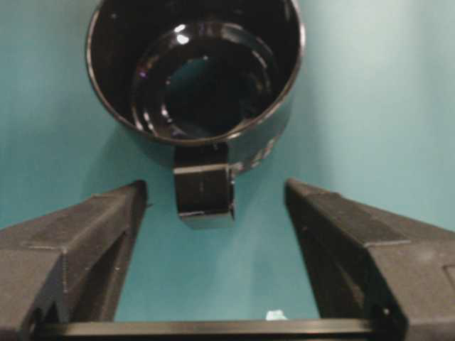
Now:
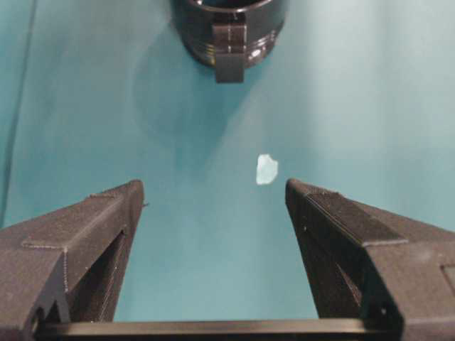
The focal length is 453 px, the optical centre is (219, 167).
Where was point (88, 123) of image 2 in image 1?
hidden
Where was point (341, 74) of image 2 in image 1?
[376, 170]
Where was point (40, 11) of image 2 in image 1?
out of view
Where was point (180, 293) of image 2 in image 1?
out of view
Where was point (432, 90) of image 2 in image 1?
out of view
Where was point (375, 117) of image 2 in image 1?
hidden
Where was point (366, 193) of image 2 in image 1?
out of view
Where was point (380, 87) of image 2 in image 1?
[435, 185]
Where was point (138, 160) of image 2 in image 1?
hidden
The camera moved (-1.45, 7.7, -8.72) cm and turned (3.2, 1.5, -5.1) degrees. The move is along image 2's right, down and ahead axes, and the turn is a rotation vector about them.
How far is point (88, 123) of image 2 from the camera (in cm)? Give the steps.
Same point in image 1: hidden, so can't triangulate
Estimated depth ≈ 28.0 cm
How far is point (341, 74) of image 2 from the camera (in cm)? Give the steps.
Same point in image 1: (376, 170)
Lens distortion: small
With the camera's turn undone = (376, 170) rotated by (-3.2, -1.5, 5.1) degrees = (361, 209)
Shift in y = 209 − 74 = 135 px
Pixels from centre = 209 − 167 = 42 px
Depth = (focal length × move down − pixels from centre × move ahead) ÷ shift = (453 × 7.7 − 42 × (-8.72)) ÷ 135 = (3488.1 − (-366.24)) ÷ 135 = 3854.34 ÷ 135 = 28.6 cm
